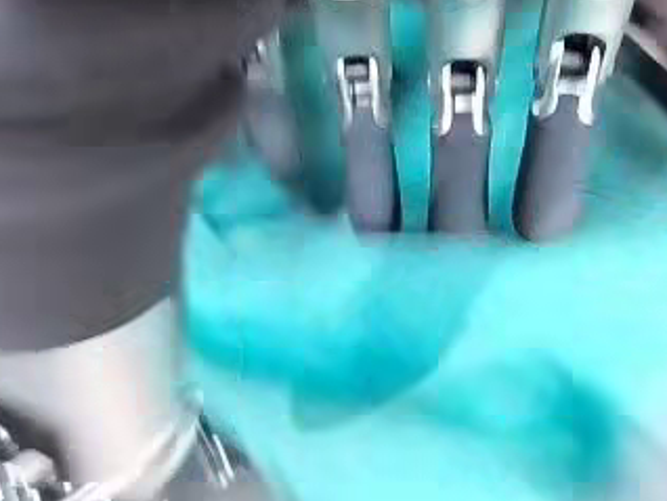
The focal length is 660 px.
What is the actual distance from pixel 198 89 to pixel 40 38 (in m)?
0.018

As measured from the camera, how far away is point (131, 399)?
10.1cm

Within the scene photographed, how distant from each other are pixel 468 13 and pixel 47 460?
9.5cm

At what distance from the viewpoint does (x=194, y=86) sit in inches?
2.66

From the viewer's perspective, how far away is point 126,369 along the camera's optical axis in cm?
9.6

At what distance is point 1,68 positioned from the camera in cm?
5.2

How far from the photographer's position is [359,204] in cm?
11.3

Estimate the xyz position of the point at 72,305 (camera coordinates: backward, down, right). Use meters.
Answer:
(-0.080, 0.006, -0.030)

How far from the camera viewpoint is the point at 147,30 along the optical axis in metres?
0.058

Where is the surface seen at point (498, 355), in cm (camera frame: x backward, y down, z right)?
(-10.7, 1.8, 2.8)

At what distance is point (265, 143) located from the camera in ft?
0.389

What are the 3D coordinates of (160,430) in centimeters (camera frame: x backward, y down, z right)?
(-10.9, 2.9, -2.8)

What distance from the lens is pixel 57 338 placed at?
0.084m

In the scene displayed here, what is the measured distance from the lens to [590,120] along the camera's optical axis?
0.101 m

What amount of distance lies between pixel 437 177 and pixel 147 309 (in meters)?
0.054

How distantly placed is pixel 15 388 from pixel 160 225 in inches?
1.46
